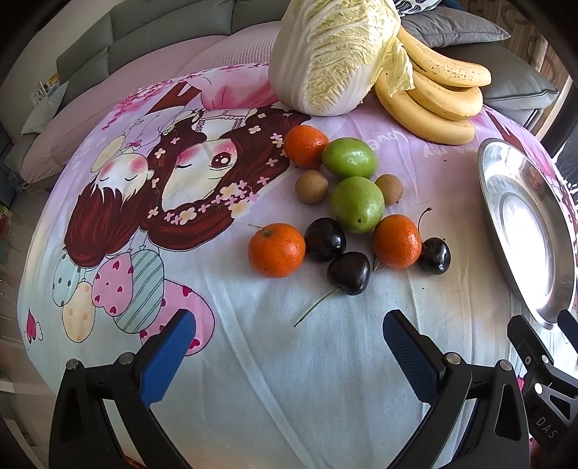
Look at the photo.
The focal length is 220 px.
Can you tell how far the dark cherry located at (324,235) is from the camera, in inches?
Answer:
I'd estimate 5.6 inches.
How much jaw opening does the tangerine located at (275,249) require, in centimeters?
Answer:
3.6 centimeters wide.
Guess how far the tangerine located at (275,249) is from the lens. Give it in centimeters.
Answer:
Approximately 13.2 centimeters.
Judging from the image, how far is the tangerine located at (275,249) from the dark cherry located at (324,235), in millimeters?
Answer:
roughly 34 millimeters
